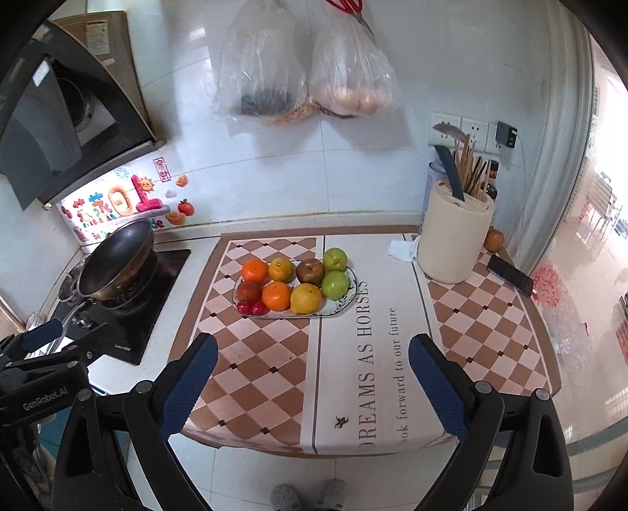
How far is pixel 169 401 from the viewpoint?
0.07m

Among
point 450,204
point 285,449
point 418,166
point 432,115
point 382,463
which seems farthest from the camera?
point 382,463

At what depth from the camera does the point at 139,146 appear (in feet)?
1.38

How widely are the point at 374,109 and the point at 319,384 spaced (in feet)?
1.66

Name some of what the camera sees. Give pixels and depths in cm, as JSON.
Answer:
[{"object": "crumpled tissue", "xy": [402, 250], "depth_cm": 58.4}, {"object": "cream utensil holder", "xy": [453, 244], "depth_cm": 43.6}, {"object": "phone", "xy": [510, 275], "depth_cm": 47.8}]

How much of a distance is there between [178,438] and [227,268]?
104.6 cm

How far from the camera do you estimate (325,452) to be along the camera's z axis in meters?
0.33

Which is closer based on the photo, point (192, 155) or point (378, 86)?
point (378, 86)

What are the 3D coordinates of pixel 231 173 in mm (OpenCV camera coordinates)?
(-214, -249, 587)

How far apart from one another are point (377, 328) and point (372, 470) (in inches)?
33.23

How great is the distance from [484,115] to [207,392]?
881mm

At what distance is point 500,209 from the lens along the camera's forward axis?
0.58 metres

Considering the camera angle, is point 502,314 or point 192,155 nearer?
point 502,314

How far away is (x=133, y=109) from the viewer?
33.5 cm

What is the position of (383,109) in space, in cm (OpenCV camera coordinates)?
(13.5, -29.7, 37.4)

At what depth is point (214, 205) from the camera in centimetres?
66.3

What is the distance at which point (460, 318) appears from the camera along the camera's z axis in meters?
0.44

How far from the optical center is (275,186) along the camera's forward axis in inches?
24.27
